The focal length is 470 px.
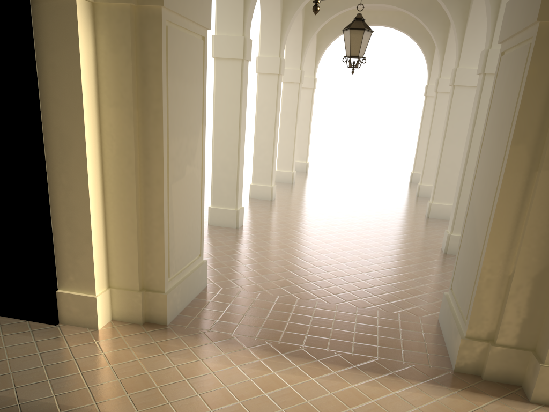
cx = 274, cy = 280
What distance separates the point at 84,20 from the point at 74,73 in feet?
1.73

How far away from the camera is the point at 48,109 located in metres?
4.98

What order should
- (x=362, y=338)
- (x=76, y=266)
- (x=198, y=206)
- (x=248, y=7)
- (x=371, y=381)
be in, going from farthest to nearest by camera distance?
1. (x=248, y=7)
2. (x=198, y=206)
3. (x=362, y=338)
4. (x=76, y=266)
5. (x=371, y=381)

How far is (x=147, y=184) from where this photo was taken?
17.9 feet

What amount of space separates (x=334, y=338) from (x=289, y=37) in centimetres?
1372

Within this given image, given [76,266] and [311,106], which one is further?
[311,106]

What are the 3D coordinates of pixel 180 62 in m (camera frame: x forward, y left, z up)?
(5.42, 1.08, 2.52)

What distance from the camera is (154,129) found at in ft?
17.1

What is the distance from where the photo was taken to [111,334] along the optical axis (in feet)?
18.5

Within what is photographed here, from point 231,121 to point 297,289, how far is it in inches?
183

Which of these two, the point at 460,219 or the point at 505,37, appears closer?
the point at 505,37

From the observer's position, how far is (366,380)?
5.07m

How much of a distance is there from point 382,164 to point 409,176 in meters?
4.76

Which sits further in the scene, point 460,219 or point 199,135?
point 460,219

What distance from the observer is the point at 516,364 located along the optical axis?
16.8ft

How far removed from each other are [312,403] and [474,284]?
2266mm

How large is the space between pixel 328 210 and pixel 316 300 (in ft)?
23.0

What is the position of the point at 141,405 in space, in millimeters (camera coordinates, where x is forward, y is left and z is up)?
(4389, 1241, -1162)

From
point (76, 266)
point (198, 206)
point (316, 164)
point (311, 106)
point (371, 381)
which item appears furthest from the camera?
point (316, 164)

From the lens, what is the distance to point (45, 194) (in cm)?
525

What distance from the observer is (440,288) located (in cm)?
799

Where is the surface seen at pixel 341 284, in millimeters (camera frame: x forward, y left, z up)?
(7864, -1127, -52)

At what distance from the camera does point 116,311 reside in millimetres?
5959
